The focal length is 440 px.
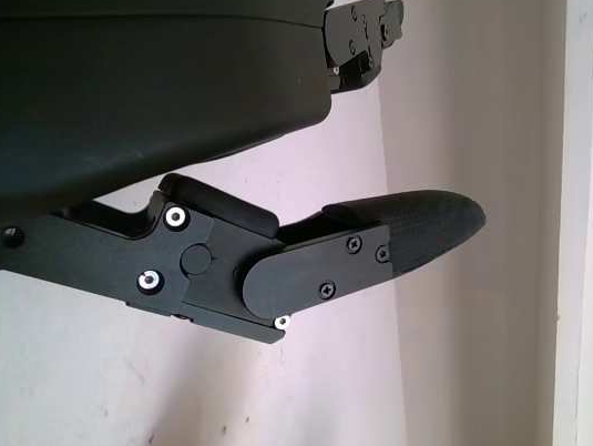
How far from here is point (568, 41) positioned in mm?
409

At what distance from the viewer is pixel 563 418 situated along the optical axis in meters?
0.509

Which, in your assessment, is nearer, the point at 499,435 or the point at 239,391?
the point at 239,391

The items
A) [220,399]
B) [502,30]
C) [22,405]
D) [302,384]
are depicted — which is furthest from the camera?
[502,30]

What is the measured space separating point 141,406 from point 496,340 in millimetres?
469

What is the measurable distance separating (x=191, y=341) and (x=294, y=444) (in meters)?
0.148

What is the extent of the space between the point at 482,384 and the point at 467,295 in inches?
4.72

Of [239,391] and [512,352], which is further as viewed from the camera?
[512,352]

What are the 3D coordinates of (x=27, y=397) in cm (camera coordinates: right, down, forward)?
(-7.7, 5.0, 12.4)

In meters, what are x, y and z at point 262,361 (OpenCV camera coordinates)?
(-0.020, 0.079, 0.250)

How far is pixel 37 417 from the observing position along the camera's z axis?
0.417 ft

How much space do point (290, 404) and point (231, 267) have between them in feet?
0.755

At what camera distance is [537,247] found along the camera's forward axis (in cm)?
47.2

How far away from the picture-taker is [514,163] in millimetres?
460

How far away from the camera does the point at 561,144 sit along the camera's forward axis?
1.429 ft

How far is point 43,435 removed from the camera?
0.129 metres

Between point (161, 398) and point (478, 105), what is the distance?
1.398 ft

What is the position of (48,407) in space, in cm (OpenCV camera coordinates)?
(-7.5, 5.5, 13.0)

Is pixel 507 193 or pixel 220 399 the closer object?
pixel 220 399

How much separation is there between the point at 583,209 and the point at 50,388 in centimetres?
48.8

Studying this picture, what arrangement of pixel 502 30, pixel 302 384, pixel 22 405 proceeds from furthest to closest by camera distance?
pixel 502 30
pixel 302 384
pixel 22 405

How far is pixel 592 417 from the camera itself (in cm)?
52.6

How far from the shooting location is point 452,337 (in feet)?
1.783
